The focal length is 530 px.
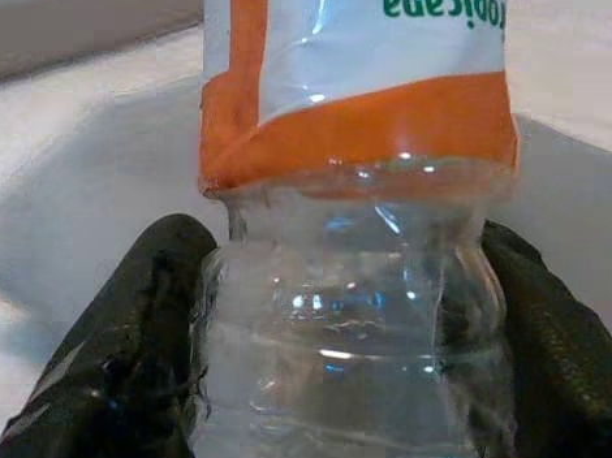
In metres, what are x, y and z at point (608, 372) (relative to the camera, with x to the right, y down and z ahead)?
(0.035, 0.016, 0.064)

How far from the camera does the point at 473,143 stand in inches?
2.61

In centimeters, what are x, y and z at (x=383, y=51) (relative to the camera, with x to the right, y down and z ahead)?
(0.9, -2.2, 6.4)

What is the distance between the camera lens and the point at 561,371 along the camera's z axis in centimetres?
6.5

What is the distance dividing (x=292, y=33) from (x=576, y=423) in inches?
2.22

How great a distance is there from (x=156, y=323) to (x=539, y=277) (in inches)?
2.08

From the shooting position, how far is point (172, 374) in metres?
0.07

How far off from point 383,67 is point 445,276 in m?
0.03

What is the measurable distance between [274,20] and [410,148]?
0.079 feet

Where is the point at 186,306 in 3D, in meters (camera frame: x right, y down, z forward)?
(-0.018, 0.011, 0.078)

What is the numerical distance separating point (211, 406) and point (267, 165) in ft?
0.12

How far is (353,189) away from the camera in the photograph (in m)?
0.07

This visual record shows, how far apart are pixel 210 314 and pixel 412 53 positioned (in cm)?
4.5

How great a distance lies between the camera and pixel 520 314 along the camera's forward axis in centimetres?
7.2

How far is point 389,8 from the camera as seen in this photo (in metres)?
0.06

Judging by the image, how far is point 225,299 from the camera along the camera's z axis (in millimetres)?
76

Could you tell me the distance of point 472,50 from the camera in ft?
0.22

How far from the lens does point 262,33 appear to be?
67 millimetres
